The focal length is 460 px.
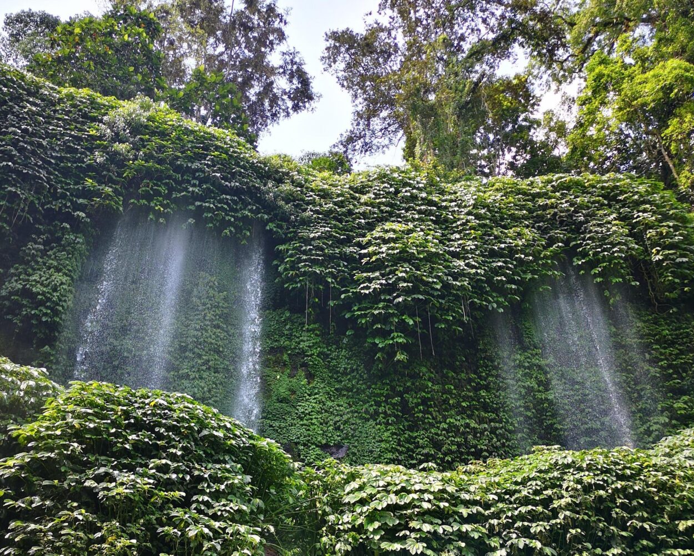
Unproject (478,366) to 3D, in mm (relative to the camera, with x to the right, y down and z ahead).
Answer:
(2561, 1727, 9070)

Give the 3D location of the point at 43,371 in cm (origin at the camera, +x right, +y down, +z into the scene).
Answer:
(-287, 88, 439)

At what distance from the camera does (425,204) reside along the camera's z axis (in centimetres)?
1080

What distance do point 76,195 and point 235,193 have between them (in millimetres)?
2948

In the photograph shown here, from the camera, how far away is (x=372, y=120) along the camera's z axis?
21.2 metres

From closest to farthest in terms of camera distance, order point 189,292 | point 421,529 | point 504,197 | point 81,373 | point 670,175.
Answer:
point 421,529 → point 81,373 → point 189,292 → point 504,197 → point 670,175

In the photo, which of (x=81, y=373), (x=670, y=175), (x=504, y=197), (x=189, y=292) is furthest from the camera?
(x=670, y=175)

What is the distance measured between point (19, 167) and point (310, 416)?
6618 millimetres

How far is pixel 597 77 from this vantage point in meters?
13.9

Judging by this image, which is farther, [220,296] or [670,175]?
[670,175]

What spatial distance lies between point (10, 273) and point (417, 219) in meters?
7.65

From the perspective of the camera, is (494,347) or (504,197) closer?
(494,347)

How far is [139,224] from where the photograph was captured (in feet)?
30.3

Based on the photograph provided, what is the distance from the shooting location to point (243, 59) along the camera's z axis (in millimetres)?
18844

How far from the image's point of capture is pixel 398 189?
36.2 ft

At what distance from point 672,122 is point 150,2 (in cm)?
1885

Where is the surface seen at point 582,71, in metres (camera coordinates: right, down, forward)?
(8.70, -7.61, 17.16)

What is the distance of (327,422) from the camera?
8000 mm

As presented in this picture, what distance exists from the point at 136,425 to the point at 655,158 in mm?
16281

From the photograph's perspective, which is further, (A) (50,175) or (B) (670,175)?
(B) (670,175)

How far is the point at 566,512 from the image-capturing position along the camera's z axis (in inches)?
184

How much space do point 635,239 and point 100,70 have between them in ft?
48.4

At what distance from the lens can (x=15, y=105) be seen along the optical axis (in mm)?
8609
